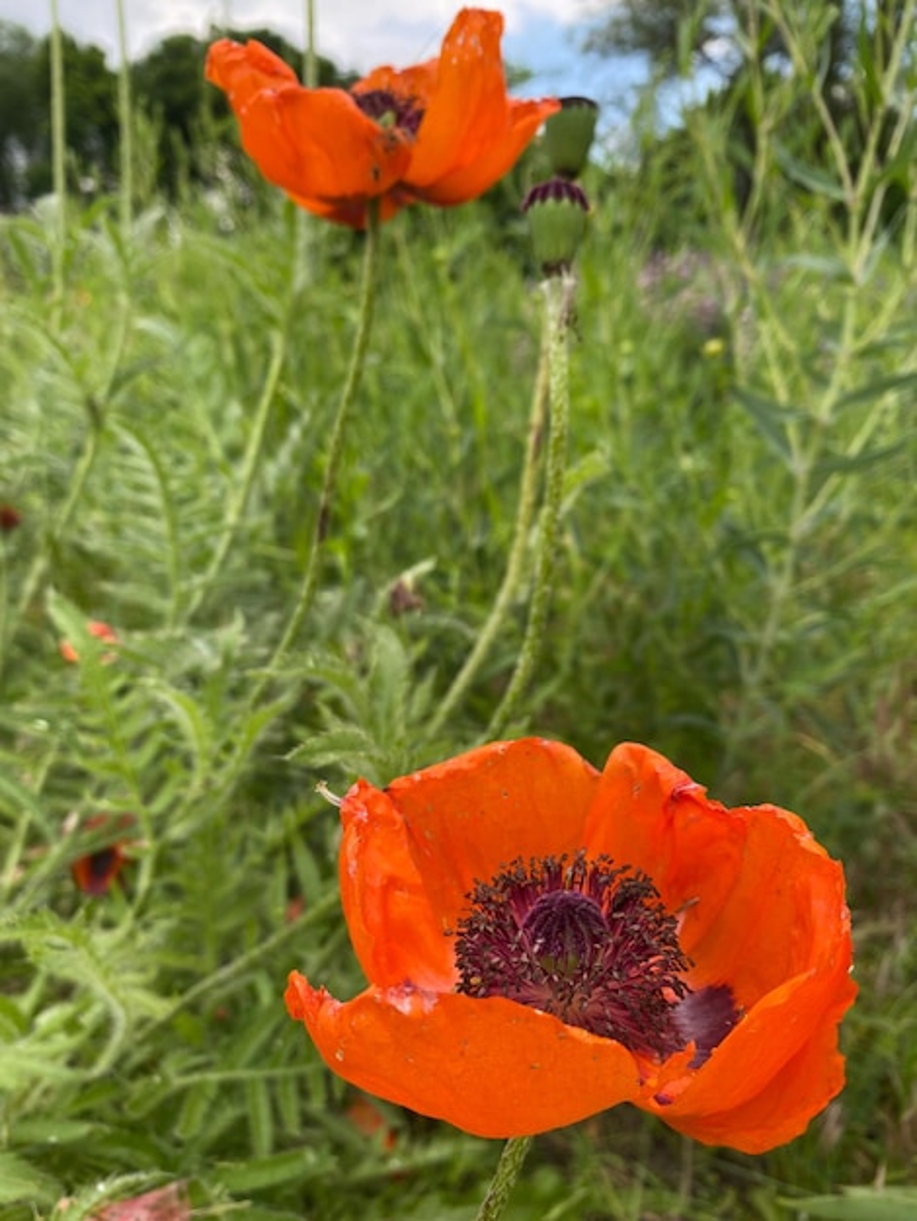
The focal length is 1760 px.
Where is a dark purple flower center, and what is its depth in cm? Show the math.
Position in the image: (588, 954)
Edge pixels: (469, 896), (732, 1024)
Size in the image = √((732 − 469)² + (1024 − 896)²) = 292 px
Actual size ≈ 6.6 cm
Depth = focal length × actual size ÷ size in the image = 1760 × 6.6 ÷ 292 = 39.8 cm
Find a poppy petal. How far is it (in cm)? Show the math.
Position in the image: (465, 1058)
Edge pixels: (289, 1011), (640, 1093)
Size in the image = √((640 − 289)² + (1093 − 1011)²) = 360 px
Actual size ≈ 6.7 cm
Depth = focal length × actual size ÷ size in the image = 1760 × 6.7 ÷ 360 = 32.8 cm
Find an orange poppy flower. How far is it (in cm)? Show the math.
Position in the image: (584, 948)
Edge pixels: (346, 913), (853, 987)
Size in the image = √((853 − 346)² + (987 − 913)²) = 512 px
Actual size ≈ 11.4 cm
Depth = focal length × actual size ÷ size in the image = 1760 × 11.4 ÷ 512 = 39.2 cm
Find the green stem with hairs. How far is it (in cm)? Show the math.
Position in the image: (334, 453)
Edge pixels: (256, 703), (377, 203)
Size in the image = √((377 − 256)² + (703 − 203)²) = 514 px
Actual size ≈ 14.4 cm
Depth = focal length × actual size ÷ size in the image = 1760 × 14.4 ÷ 514 = 49.3 cm
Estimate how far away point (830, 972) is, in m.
0.338
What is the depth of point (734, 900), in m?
0.400
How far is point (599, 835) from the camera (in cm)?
41.1
